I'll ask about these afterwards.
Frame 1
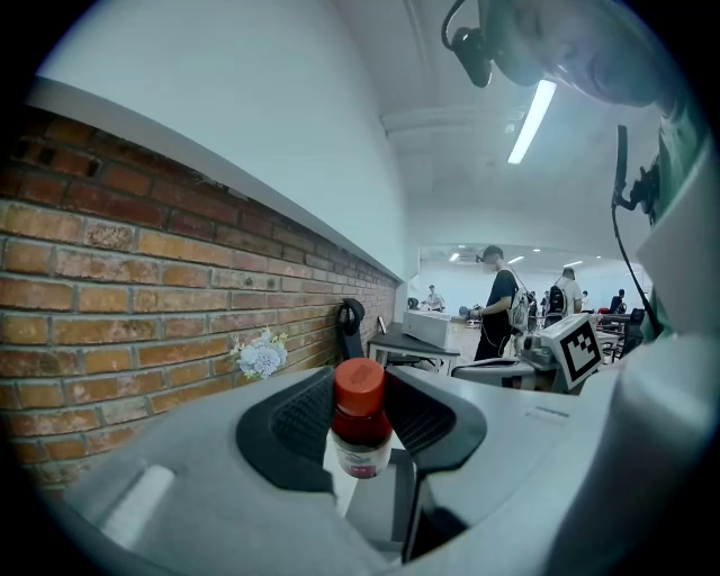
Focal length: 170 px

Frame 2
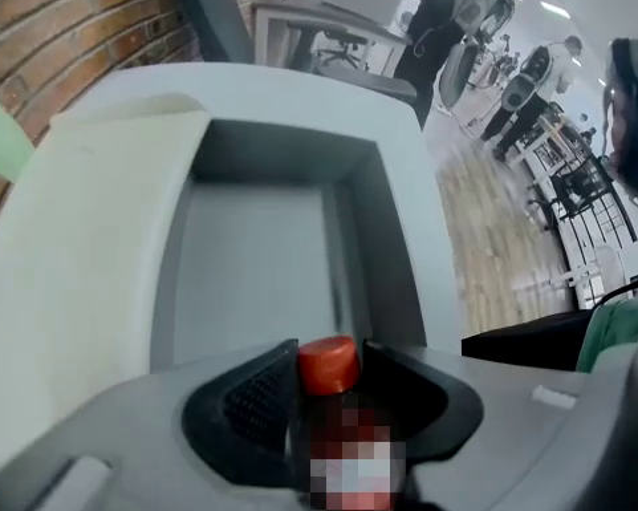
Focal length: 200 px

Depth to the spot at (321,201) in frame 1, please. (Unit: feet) Roughly 1.8 ft
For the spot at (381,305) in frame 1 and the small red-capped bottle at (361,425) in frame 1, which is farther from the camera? The spot at (381,305) in frame 1
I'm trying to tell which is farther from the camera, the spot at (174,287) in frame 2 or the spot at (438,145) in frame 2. The spot at (438,145) in frame 2
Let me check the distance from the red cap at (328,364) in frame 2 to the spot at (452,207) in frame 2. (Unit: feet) Roughly 5.4 ft
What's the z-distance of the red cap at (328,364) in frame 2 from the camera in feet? Roughly 0.3 ft
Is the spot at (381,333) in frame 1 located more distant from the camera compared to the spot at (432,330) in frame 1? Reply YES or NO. YES
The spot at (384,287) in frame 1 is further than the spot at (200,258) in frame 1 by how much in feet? Roughly 5.7 ft
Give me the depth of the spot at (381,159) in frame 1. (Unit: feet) Roughly 4.1 ft
